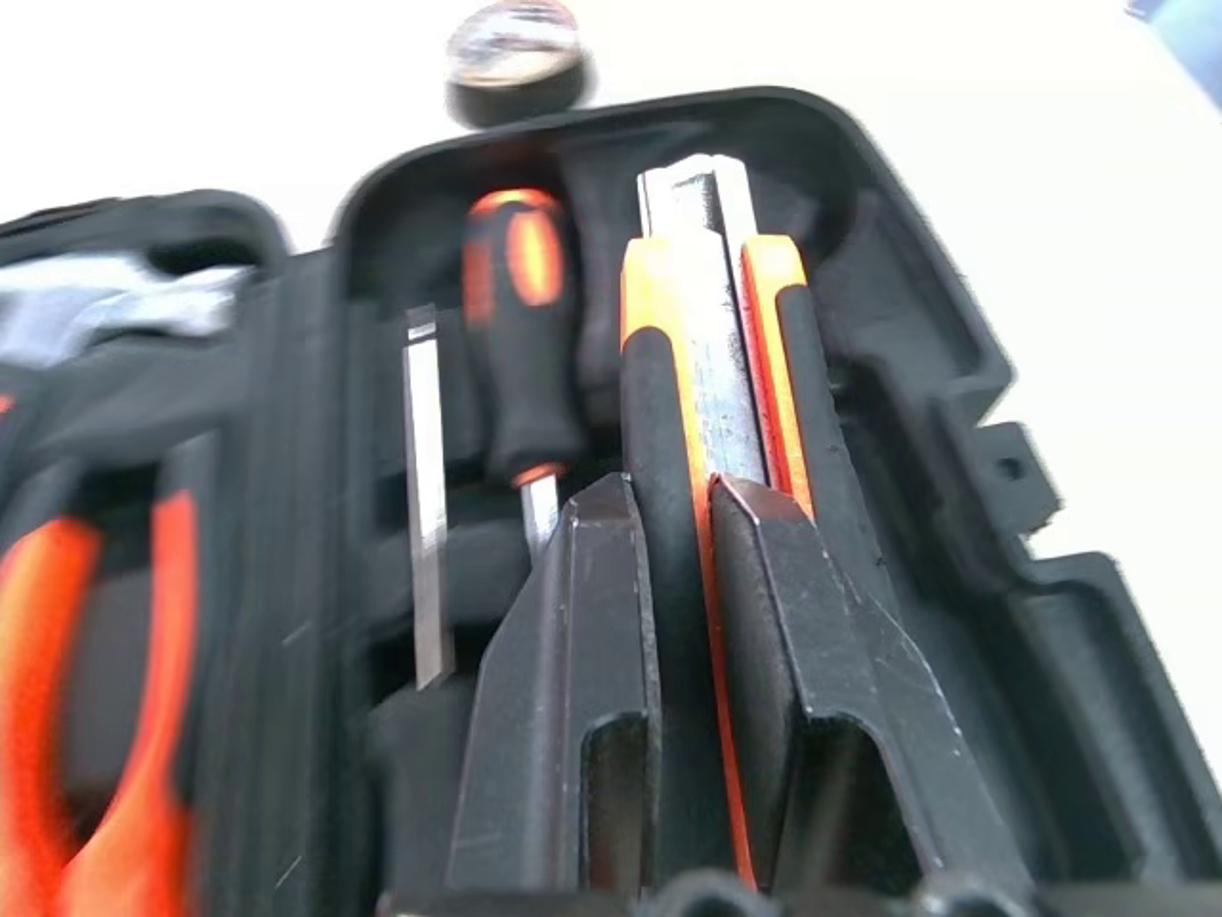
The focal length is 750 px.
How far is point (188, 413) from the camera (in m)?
0.17
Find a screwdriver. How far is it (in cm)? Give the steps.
Location: (520, 277)
Edge pixels: (482, 377), (572, 372)
Size in the image = sqrt((572 - 482)^2 + (377 - 372)^2) = 90 px
True size ≈ 2.1 cm
Distance = focal length * true size / size in the image = 750 * 2.1 / 90 = 17.5 cm
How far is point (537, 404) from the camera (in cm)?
16.2
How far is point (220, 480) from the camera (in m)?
0.16
